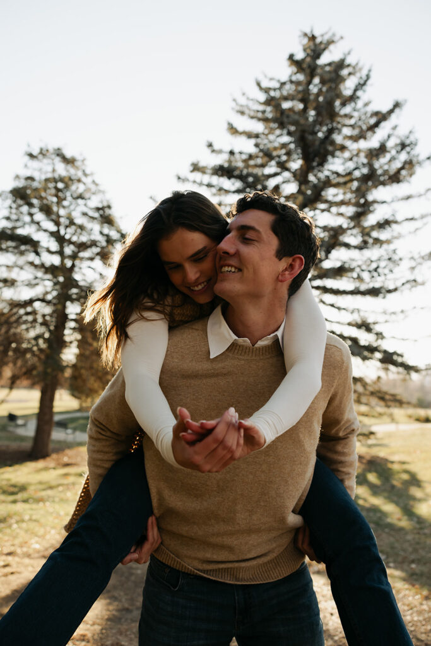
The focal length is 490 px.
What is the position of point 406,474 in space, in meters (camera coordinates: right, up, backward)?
(4.91, -3.89, -12.72)

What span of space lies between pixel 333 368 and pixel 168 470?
2.73ft

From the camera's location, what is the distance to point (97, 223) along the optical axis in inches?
573

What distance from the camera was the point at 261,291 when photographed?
2252mm

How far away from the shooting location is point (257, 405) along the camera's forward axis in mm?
2039

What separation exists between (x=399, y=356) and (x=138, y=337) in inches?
454

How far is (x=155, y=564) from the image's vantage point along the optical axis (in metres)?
2.18

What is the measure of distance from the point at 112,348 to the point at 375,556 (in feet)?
4.79

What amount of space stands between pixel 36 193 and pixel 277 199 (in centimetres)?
1343

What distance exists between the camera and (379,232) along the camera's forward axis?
507 inches

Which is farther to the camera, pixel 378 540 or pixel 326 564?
pixel 378 540

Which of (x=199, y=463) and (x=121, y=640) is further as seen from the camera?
(x=121, y=640)

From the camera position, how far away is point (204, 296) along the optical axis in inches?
98.2

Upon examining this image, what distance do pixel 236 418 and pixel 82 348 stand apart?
43.1ft

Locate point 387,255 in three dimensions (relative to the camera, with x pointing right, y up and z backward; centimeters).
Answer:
(447, 177, -1286)

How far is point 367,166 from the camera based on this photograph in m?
12.5

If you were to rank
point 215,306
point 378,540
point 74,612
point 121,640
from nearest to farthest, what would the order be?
point 74,612 → point 215,306 → point 121,640 → point 378,540

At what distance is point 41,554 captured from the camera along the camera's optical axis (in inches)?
274

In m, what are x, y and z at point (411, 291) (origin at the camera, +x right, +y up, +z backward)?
(5.06, 0.82, -12.77)

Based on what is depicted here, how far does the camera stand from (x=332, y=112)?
12312 mm

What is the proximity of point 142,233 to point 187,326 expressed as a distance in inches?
24.7

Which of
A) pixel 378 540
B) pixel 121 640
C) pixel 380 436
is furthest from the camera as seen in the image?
pixel 380 436

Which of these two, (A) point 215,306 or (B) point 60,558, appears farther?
(A) point 215,306
